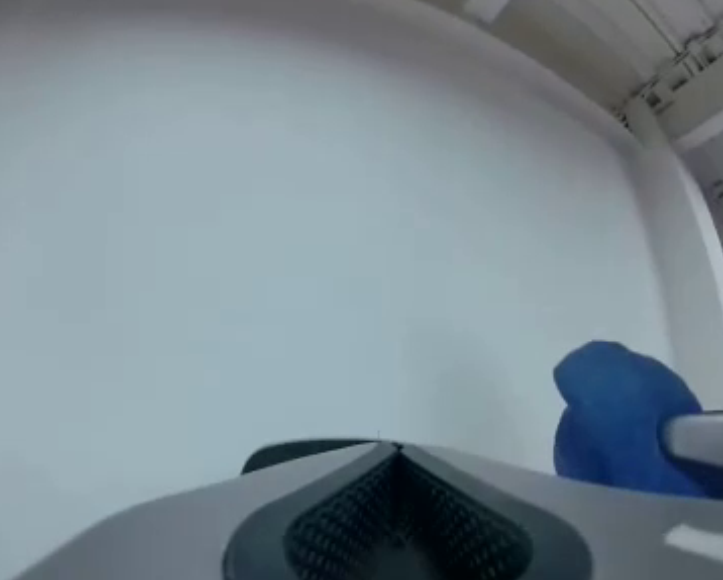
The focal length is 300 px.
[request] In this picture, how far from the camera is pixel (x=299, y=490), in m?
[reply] 0.072 m.
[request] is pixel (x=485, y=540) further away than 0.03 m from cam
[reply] Yes.
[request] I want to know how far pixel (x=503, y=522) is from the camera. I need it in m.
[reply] 0.054 m.
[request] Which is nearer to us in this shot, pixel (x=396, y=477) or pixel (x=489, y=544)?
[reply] Pixel (x=489, y=544).
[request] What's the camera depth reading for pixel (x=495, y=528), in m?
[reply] 0.055 m.
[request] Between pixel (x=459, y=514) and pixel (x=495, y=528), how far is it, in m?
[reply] 0.016 m.
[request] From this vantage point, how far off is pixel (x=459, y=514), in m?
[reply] 0.069 m.
